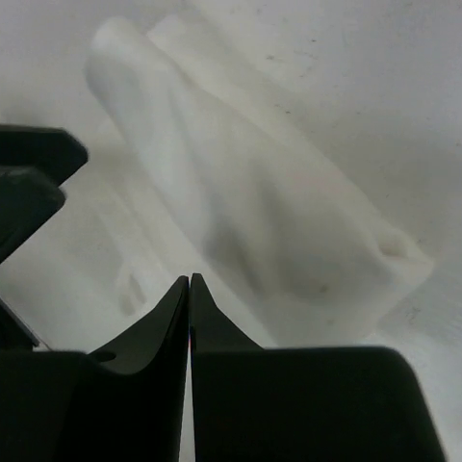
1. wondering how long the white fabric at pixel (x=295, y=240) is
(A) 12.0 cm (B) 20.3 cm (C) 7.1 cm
B
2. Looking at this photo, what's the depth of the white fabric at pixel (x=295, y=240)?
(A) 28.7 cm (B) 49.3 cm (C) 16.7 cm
C
